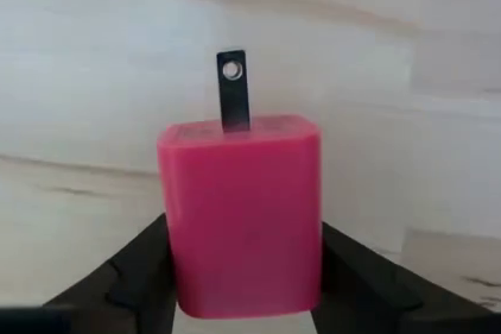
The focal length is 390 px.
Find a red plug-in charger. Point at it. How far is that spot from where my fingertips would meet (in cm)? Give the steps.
Where the fingertips would meet: at (241, 230), depth ≈ 10.9 cm
Red plug-in charger: at (240, 162), depth ≈ 7.5 cm
Ahead = object depth - fingertip depth = 7.5 - 10.9 = -3.4 cm
Right of the fingertips ≈ -0.3 cm
Down from the fingertips ≈ -1.9 cm
Straight-line distance = sqrt(ahead^2 + right^2 + down^2) = sqrt((-3.4)^2 + (-0.3)^2 + (-1.9)^2) = 3.9 cm
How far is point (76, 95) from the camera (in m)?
0.138
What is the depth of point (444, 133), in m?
0.125
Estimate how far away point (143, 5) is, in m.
0.130
